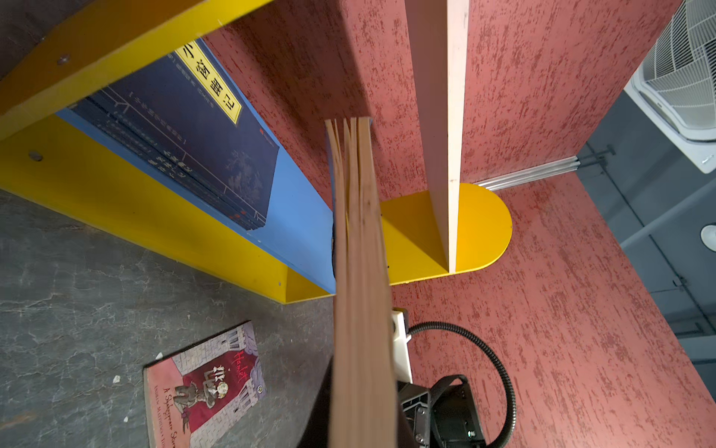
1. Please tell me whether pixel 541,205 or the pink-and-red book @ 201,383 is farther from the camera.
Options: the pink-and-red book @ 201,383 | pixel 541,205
pixel 541,205
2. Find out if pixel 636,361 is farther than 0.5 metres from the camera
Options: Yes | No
Yes
